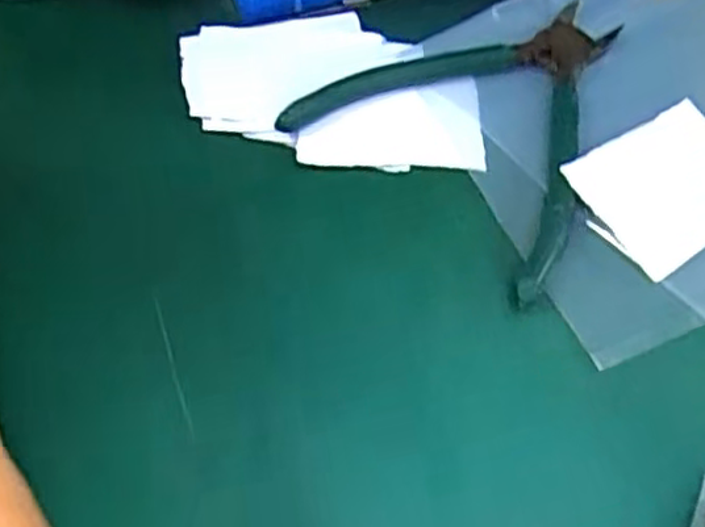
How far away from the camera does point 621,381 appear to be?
284 mm

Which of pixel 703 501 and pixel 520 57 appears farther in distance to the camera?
pixel 520 57

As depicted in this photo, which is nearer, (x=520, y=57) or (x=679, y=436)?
(x=679, y=436)

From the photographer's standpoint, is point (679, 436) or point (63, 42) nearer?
point (679, 436)

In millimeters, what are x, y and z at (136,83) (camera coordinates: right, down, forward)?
(-106, -89, 420)

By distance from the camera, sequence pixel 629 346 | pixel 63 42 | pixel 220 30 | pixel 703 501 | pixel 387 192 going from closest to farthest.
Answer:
pixel 703 501
pixel 629 346
pixel 387 192
pixel 220 30
pixel 63 42

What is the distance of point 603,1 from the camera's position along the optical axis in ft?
1.23

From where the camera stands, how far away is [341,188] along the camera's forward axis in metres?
0.33

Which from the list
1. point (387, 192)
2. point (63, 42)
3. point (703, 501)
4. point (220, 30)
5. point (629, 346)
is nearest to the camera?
point (703, 501)

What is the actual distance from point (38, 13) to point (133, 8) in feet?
0.14

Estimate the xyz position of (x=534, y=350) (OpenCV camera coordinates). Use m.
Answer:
(0.062, 0.030, 0.292)

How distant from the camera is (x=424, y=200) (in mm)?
327

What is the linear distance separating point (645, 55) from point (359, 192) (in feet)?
0.45

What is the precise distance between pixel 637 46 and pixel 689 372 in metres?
0.15

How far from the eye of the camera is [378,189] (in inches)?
12.95

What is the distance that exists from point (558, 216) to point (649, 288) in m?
0.04

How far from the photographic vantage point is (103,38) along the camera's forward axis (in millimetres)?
402

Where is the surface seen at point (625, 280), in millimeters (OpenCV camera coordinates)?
(97, 6, 305)

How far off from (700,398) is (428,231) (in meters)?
0.11

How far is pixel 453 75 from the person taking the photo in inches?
14.03

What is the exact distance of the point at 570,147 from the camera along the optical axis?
32.5cm

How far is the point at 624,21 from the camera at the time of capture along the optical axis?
37.1cm

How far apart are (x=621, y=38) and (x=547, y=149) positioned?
74mm
